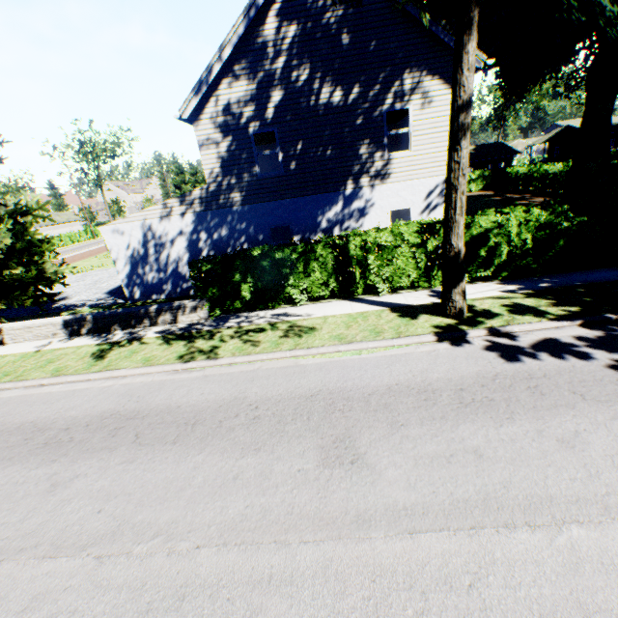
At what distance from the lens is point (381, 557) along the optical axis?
3.50 metres

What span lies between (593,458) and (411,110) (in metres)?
11.7

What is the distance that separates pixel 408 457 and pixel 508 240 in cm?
846

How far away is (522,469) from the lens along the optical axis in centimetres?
422

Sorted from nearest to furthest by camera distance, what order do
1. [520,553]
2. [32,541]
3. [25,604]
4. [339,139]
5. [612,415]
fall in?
[520,553] < [25,604] < [32,541] < [612,415] < [339,139]

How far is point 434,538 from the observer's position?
360 cm

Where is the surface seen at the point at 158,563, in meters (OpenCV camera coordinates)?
(-1.83, 3.11, 3.77)

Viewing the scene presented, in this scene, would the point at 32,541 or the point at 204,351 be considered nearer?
the point at 32,541

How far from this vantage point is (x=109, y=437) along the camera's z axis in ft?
19.7

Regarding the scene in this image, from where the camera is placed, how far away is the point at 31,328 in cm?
1107

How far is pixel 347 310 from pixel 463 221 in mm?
4075

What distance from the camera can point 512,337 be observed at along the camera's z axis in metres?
7.29

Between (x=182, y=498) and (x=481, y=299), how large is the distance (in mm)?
8886

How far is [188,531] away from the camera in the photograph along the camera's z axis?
161 inches

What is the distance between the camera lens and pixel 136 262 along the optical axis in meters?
13.7

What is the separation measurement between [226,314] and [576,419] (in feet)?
31.5

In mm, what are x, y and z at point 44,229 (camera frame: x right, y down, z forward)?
(-47382, -14292, 55438)

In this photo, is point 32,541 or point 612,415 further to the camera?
point 612,415

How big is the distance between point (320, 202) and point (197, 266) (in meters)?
5.58

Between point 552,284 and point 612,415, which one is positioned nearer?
point 612,415

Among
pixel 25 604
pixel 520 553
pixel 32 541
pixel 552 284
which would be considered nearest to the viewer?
pixel 520 553

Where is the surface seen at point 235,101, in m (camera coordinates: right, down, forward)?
(-2.71, -7.59, 11.33)

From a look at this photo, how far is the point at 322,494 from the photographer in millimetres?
4293
